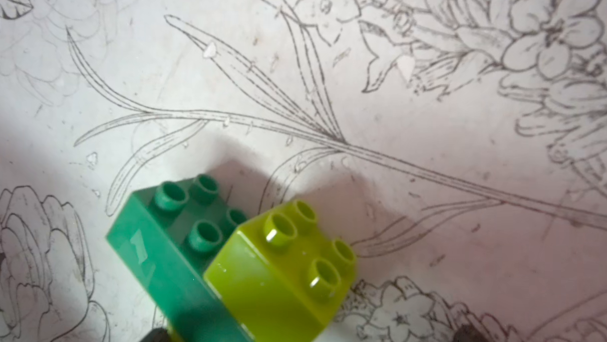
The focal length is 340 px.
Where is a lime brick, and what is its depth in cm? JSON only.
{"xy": [282, 275], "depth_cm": 8.4}
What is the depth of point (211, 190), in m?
0.119
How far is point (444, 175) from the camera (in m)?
0.098
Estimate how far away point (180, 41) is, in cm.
12.7
